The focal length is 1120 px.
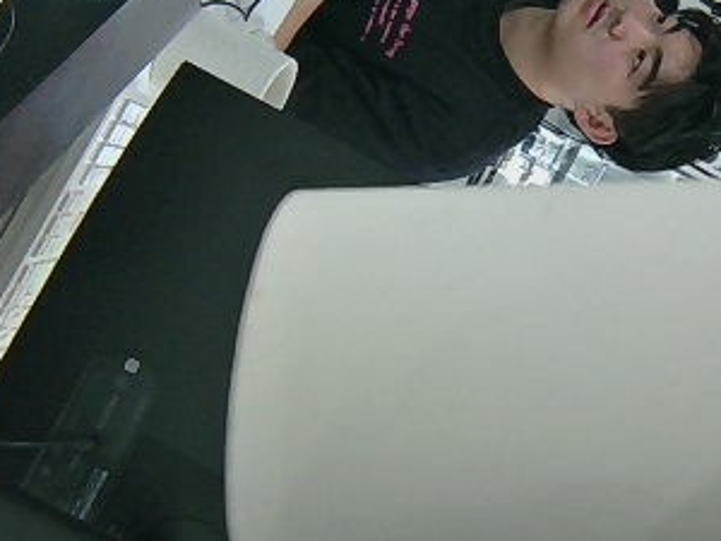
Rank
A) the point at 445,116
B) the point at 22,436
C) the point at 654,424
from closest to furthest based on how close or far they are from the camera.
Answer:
the point at 654,424
the point at 22,436
the point at 445,116

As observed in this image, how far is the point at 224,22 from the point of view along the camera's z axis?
967 mm

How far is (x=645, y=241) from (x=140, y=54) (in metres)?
0.64

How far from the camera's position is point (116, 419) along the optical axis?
672mm

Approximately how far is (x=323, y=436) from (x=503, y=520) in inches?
0.89

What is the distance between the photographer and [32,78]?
0.61 meters

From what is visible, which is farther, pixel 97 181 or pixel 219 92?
pixel 97 181

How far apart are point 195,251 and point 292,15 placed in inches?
26.18

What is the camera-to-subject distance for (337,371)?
0.416 ft

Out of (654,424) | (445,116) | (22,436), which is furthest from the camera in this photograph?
(445,116)

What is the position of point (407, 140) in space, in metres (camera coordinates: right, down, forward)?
(0.057, -0.154, 1.346)

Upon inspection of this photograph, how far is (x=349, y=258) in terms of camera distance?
132 mm

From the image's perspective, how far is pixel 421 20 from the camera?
4.365 feet

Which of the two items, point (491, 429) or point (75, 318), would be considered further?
point (75, 318)

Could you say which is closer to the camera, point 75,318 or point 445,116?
point 75,318

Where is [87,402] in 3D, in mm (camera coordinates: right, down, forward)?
(-158, 78, 676)

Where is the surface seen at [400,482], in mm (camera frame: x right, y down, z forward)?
(4, 23, 123)

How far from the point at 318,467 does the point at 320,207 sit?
0.106ft

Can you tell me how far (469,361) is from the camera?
0.393ft

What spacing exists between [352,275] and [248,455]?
2.4 cm

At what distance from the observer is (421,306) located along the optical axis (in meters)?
0.12

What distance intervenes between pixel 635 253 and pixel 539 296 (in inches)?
0.45

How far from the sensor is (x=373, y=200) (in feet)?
0.45
